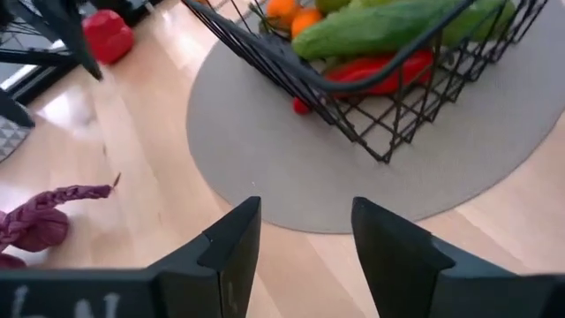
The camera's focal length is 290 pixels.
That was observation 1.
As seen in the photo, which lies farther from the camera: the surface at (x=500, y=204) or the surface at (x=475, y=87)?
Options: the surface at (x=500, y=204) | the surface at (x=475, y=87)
the surface at (x=475, y=87)
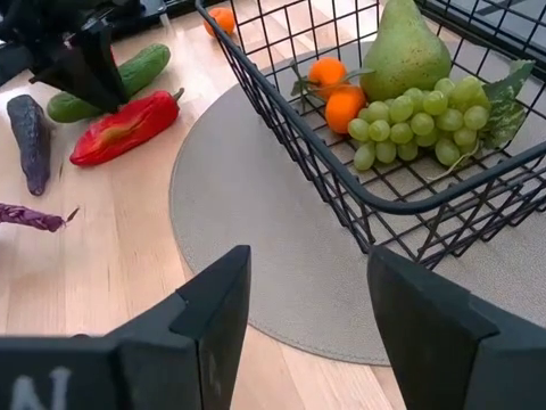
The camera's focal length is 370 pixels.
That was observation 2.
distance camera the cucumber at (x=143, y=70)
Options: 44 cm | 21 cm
44 cm
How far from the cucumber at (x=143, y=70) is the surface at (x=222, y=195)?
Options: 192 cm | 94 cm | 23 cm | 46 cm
23 cm
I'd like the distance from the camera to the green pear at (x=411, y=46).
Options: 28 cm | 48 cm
28 cm
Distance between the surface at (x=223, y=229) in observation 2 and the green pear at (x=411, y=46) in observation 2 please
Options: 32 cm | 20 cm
20 cm
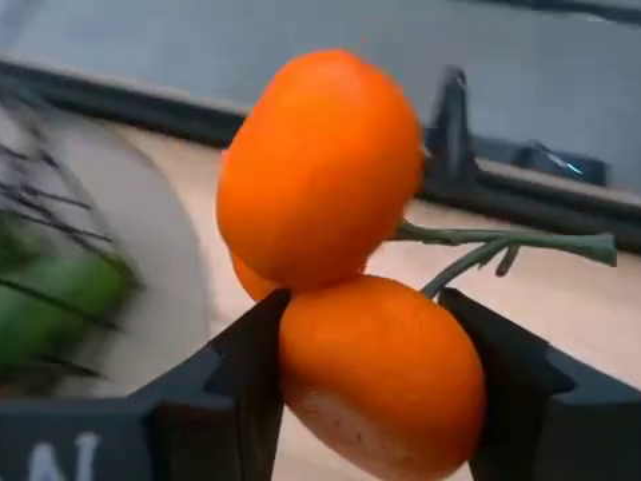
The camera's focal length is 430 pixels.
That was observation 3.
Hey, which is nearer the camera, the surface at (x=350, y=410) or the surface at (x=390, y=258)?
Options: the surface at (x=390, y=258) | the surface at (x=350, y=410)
the surface at (x=350, y=410)
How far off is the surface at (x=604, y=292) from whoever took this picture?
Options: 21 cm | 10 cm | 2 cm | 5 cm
21 cm
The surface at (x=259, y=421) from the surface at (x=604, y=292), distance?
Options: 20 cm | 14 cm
20 cm
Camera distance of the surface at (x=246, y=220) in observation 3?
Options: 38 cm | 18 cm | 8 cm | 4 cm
8 cm
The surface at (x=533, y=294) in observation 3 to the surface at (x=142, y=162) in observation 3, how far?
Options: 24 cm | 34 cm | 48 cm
24 cm
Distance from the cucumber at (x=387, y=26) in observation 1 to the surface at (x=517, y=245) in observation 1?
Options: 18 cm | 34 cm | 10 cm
18 cm
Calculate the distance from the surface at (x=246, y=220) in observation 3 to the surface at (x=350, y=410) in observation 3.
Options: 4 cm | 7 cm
4 cm
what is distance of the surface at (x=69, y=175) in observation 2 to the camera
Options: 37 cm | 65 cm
37 cm
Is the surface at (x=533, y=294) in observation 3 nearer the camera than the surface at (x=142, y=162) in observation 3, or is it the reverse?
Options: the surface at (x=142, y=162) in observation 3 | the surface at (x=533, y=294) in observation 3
the surface at (x=533, y=294) in observation 3
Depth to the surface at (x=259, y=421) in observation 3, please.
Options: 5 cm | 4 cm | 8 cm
8 cm
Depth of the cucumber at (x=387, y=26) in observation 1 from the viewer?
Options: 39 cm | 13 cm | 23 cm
23 cm
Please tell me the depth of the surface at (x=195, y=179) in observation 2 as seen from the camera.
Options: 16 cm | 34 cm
34 cm
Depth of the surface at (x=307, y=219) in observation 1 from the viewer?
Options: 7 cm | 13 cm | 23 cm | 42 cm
23 cm
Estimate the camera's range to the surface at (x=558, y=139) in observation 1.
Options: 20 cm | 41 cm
20 cm
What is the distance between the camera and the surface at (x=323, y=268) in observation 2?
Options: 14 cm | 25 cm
25 cm
